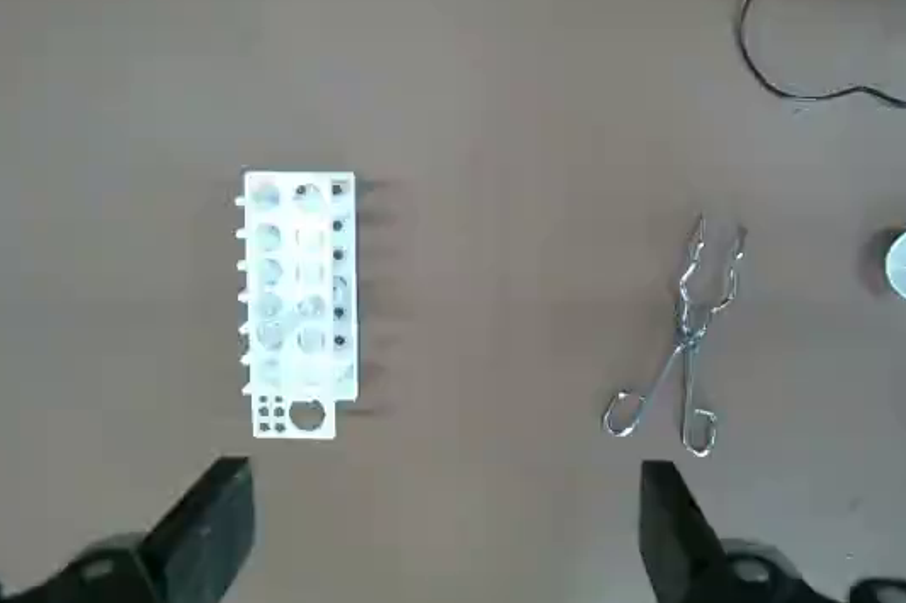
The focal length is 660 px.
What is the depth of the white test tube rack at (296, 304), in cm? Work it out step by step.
Actual span ≈ 22.4 cm
Edge pixels: (296, 171), (299, 438)
Span in pixels = √((299 - 296)² + (438 - 171)²) = 267 px
Depth = focal length × actual span / span in pixels = 660 × 22.4 / 267 = 55.4 cm
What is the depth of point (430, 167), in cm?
61.5
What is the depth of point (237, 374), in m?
0.649
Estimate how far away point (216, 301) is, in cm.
63.8
